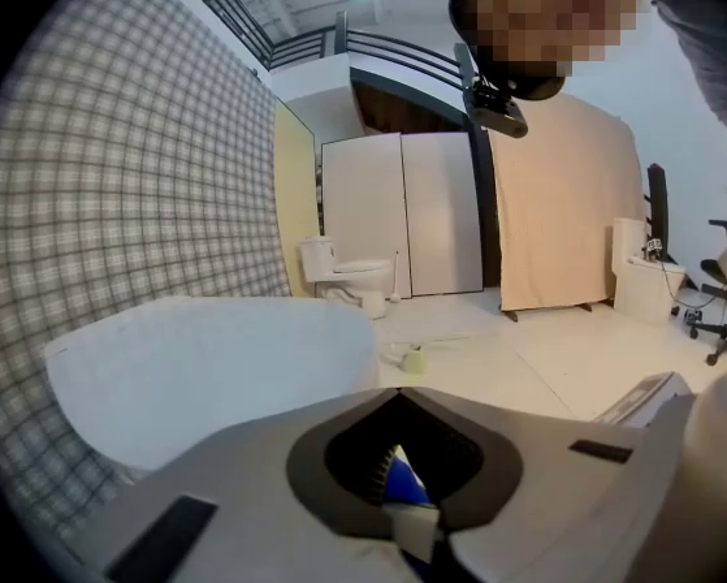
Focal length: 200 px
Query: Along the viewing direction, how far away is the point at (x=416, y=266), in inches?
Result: 72.9 in or so.
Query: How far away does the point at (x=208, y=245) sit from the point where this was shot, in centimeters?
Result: The camera is 73.9 cm from the point at (x=208, y=245).
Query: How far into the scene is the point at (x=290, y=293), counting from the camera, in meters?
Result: I'd say 1.371 m.
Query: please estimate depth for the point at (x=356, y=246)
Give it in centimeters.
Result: Estimated at 191.1 cm.
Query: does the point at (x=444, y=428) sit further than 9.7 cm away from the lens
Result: no
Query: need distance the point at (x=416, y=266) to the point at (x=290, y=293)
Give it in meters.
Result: Roughly 1.171 m in a straight line.
